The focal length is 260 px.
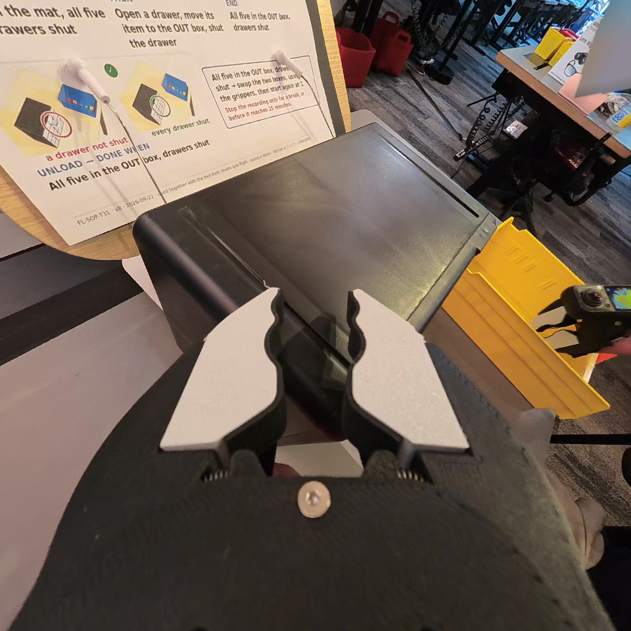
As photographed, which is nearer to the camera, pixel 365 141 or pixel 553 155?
pixel 365 141

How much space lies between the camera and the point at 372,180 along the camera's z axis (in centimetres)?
22.0

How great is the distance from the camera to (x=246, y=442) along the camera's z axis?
0.219 ft

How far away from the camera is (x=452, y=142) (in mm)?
2546

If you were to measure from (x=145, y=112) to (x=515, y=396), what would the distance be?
0.593m

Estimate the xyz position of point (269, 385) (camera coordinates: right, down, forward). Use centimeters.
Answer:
(-1.3, 2.0, 7.7)

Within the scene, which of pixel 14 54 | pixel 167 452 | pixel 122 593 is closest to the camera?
pixel 122 593

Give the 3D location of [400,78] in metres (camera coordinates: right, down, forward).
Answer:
(0.918, -2.565, 2.859)

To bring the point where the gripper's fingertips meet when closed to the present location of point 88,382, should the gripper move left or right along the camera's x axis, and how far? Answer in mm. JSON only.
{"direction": "left", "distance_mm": 239}

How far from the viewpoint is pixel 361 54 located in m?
2.137

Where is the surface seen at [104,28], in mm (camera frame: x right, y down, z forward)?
(-127, -172, 159)

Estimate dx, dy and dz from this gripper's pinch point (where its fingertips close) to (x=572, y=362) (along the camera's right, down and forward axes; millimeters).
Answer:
(459, 94, 330)

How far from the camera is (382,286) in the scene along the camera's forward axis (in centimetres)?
17.1

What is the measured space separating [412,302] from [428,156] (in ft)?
8.718

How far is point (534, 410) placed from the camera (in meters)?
0.445

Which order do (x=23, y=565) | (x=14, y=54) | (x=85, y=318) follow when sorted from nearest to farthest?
1. (x=14, y=54)
2. (x=23, y=565)
3. (x=85, y=318)

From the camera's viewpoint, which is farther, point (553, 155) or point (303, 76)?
point (553, 155)

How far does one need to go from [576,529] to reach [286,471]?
0.448 metres

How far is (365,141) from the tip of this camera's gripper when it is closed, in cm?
18.8

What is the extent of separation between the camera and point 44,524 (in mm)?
226

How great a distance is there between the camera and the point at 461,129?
275.3 cm

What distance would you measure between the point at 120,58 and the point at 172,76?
0.103ft

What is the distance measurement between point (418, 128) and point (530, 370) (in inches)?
110.43

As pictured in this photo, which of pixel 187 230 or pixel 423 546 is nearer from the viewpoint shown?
pixel 423 546

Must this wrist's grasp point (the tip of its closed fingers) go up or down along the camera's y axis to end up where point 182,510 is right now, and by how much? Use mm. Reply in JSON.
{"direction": "down", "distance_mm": 45}

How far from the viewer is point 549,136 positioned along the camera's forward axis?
1712 mm

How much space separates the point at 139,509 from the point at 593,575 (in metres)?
0.622
